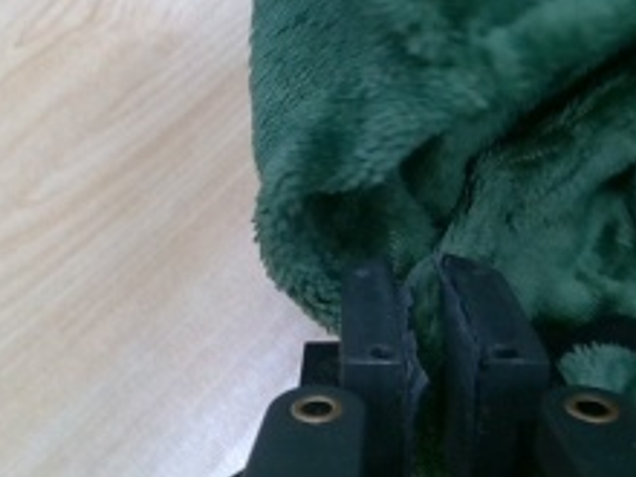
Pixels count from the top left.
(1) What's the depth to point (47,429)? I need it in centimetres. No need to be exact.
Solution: The depth is 18 centimetres.
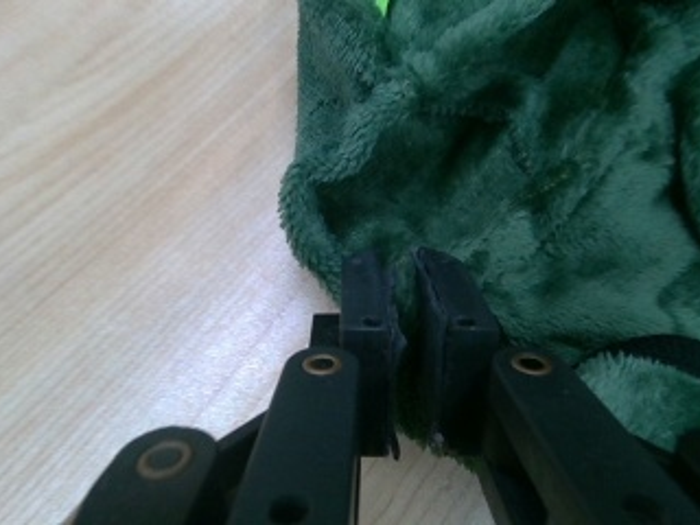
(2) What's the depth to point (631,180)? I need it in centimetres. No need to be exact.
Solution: The depth is 13 centimetres.
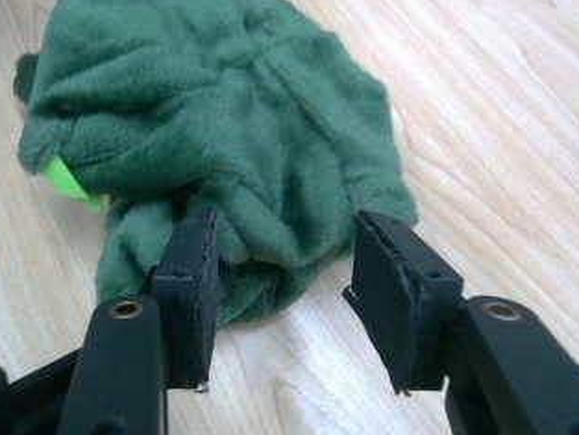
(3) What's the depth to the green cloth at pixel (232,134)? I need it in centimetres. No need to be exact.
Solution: The depth is 12 centimetres.
